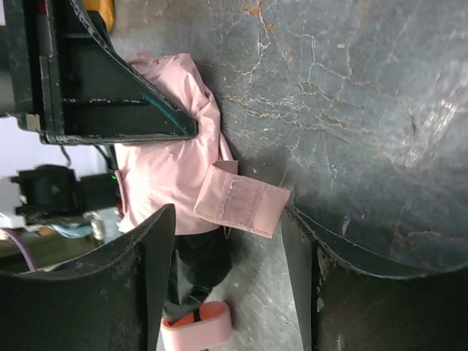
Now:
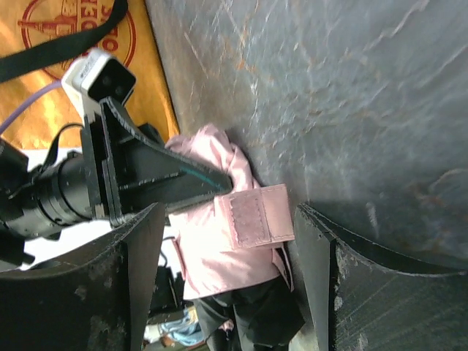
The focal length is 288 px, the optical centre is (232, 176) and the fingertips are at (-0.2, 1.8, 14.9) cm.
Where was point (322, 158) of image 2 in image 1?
[316, 159]
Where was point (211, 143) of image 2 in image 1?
[186, 80]
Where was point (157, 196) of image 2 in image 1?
[108, 119]
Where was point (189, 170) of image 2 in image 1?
[153, 101]
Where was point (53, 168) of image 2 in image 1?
out of view
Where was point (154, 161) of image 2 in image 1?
[112, 76]
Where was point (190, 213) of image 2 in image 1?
[144, 148]
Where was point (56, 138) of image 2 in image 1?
out of view
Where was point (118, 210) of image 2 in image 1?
[59, 128]
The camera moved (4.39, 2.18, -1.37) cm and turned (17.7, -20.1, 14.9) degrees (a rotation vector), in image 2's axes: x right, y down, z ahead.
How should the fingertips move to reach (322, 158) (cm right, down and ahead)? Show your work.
Match in image 1: (316, 159)
Lens distortion: small
With the camera's turn undone = (316, 159) rotated by (-17.7, 20.1, -14.9) degrees = (450, 214)
Disparity in x = 450 - 322 = 128 px
Pixels from centre = 450 - 232 = 218 px
Depth = (focal length * move right - pixels from centre * move ahead) / disparity = (288 * 4.39 - 218 * (-1.37)) / 128 = (1264.32 - (-298.66)) / 128 = 1562.98 / 128 = 12.2 cm
Right of the camera = (x - centre x) * depth / focal length = (322 - 232) * 12.2 / 288 = 3.8 cm
Down from the camera = (y - centre y) * depth / focal length = (158 - 176) * 12.2 / 288 = -0.8 cm
Offset = (right, down, depth) - fingertips = (3.8, -0.8, 12.2) - (-0.2, 1.8, 14.9) = (4.0, -2.6, -2.7) cm
Between the fingers? no
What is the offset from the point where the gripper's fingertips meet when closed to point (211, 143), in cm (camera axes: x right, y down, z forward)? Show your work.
Match in image 1: (186, 80)
Lens distortion: small
With the camera's turn undone = (186, 80) rotated by (-17.7, 20.1, -14.9) degrees = (277, 174)
Disparity in x = 277 - 211 = 66 px
Pixels from centre = 277 - 232 = 45 px
Depth = (focal length * move right - pixels from centre * move ahead) / disparity = (288 * 4.39 - 45 * (-1.37)) / 66 = (1264.32 - (-61.65)) / 66 = 1325.97 / 66 = 20.1 cm
Right of the camera = (x - centre x) * depth / focal length = (211 - 232) * 20.1 / 288 = -1.5 cm
Down from the camera = (y - centre y) * depth / focal length = (143 - 176) * 20.1 / 288 = -2.3 cm
Offset = (right, down, depth) - fingertips = (-1.5, -2.3, 20.1) - (-0.2, 1.8, 14.9) = (-1.3, -4.1, 5.2) cm
Between the fingers? no
